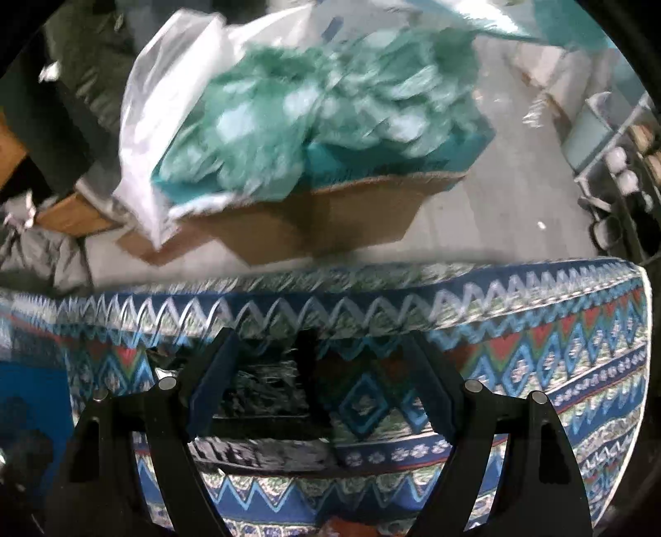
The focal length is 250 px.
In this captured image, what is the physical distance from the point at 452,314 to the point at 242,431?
0.137m

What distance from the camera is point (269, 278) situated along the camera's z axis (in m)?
0.161

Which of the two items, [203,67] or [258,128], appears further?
[203,67]

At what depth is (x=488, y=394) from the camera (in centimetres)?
6.2

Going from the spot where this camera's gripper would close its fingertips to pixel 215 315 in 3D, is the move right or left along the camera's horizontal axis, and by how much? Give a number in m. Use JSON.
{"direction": "left", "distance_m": 0.064}

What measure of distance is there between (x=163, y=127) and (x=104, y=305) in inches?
6.49

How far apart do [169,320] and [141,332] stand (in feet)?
0.085

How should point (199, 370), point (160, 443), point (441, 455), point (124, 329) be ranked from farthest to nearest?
point (124, 329), point (441, 455), point (199, 370), point (160, 443)

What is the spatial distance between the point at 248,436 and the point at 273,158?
161mm

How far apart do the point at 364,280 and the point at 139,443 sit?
7.97 inches

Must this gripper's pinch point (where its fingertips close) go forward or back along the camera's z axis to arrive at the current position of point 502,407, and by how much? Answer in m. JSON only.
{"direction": "back", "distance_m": 0.071}

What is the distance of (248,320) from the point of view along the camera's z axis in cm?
14.1

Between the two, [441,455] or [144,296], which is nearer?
[441,455]

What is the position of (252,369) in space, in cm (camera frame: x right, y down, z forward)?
(-3.8, 5.7, 13.2)

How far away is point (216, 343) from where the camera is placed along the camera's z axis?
0.313 feet

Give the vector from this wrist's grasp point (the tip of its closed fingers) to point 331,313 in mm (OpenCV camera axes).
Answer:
(5, -11, 9)

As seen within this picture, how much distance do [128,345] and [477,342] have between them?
0.222 meters

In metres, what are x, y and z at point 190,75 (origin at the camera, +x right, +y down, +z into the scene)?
(-0.117, -0.174, 0.160)

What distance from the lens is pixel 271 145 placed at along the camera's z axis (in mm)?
130

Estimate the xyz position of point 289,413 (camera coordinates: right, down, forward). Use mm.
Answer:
(-17, 81, 125)

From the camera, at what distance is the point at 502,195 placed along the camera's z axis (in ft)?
1.562

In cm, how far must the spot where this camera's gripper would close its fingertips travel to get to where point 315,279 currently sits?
3.9

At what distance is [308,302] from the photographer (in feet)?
0.466

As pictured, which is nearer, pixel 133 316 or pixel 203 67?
pixel 133 316

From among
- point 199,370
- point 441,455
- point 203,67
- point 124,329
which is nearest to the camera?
point 199,370

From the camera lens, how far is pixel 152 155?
188mm

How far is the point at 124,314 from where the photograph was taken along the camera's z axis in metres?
0.140
